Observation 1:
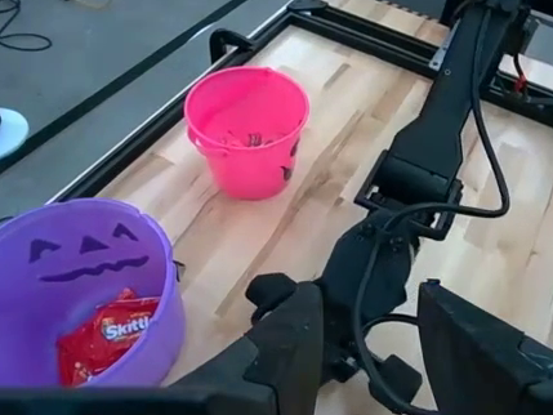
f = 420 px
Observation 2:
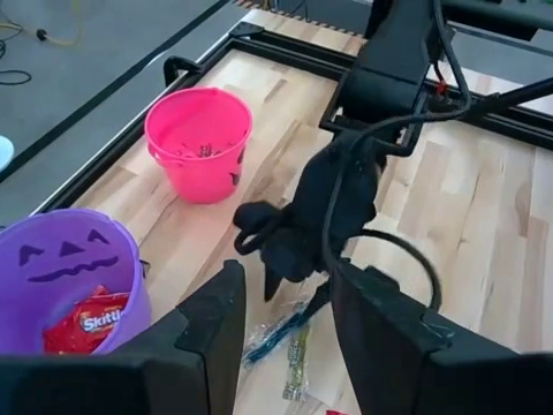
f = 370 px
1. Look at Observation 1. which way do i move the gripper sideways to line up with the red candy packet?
Left.
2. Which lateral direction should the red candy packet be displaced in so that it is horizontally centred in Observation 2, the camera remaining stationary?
Right.
